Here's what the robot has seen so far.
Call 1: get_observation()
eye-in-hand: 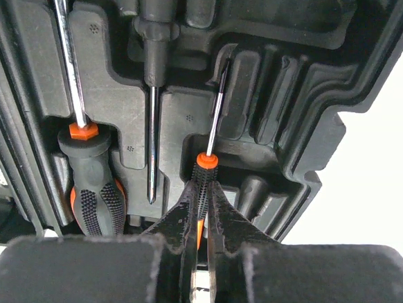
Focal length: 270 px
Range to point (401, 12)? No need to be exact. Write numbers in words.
Eight centimetres.
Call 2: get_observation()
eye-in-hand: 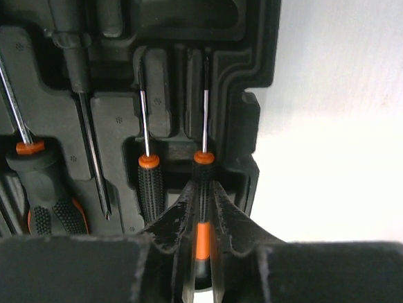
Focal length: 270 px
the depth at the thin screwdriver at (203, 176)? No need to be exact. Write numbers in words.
Fourteen centimetres.
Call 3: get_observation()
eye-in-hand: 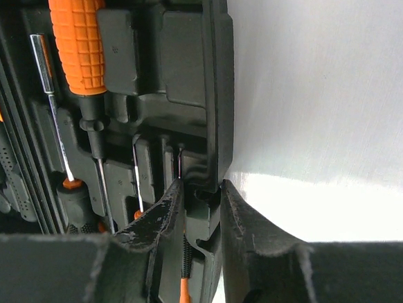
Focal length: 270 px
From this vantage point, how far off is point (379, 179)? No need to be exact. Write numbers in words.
Twelve centimetres.
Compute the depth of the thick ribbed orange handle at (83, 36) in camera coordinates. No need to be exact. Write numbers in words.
Thirteen centimetres.
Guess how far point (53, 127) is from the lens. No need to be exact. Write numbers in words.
Eighteen centimetres.
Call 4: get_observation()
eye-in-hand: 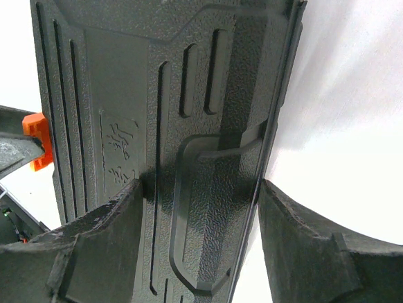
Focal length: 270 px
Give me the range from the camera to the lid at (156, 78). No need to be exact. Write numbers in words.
Eleven centimetres.
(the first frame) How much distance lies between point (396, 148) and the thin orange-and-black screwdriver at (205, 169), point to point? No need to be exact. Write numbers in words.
Eleven centimetres.
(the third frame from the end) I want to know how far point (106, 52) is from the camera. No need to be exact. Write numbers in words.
Thirteen centimetres.
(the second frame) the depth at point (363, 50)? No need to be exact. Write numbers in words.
Fourteen centimetres.
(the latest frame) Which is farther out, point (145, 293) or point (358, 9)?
Point (145, 293).
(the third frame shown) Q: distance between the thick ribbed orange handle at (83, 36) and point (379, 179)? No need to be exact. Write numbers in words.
Fifteen centimetres.
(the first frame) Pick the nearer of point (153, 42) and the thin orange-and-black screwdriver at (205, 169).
Point (153, 42).
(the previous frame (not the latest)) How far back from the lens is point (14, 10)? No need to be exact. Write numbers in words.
Fifteen centimetres.
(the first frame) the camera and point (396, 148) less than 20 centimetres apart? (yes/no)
Yes.
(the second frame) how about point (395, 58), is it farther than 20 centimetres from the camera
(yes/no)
No.
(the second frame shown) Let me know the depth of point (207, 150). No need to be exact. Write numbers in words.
Fourteen centimetres.
